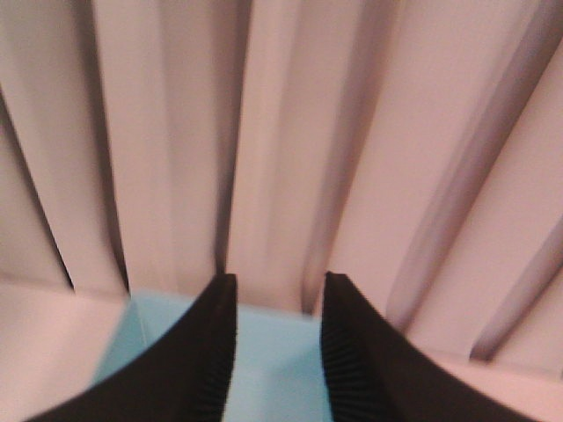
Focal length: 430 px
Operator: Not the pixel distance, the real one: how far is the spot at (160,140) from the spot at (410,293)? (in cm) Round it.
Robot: Looks like 35cm.
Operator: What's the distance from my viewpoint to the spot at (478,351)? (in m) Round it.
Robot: 0.58m, roughly.
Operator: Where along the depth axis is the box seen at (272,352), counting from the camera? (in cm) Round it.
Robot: The box seen at (272,352) sits about 53cm away.
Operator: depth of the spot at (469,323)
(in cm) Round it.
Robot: Around 52cm.
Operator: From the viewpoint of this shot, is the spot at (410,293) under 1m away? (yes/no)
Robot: Yes.
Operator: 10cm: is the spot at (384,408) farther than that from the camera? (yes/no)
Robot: No.
